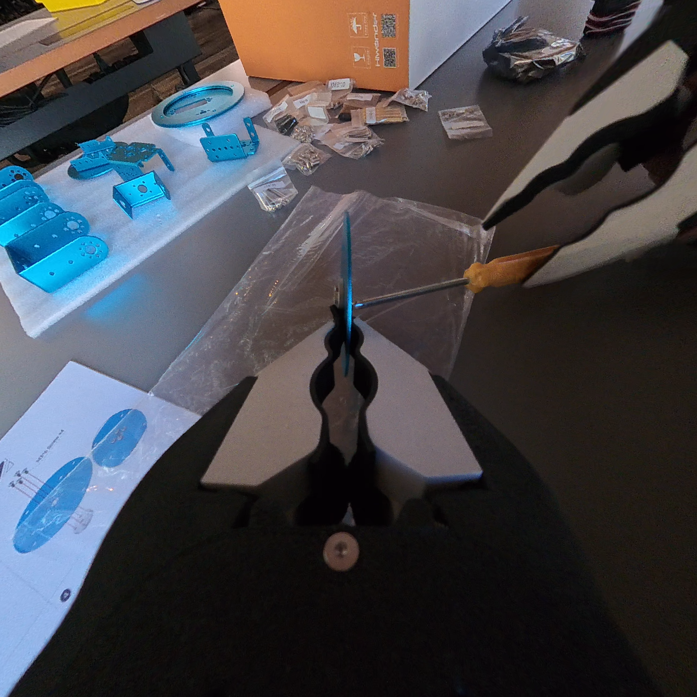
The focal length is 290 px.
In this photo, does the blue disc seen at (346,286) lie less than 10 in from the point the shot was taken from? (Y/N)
Y

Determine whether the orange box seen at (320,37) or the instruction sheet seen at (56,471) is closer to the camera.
the instruction sheet

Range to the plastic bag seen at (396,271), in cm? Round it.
about 22 cm

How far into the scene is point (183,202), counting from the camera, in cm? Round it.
about 30 cm

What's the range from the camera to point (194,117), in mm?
about 347 mm

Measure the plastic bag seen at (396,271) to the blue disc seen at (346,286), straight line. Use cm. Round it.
about 11 cm

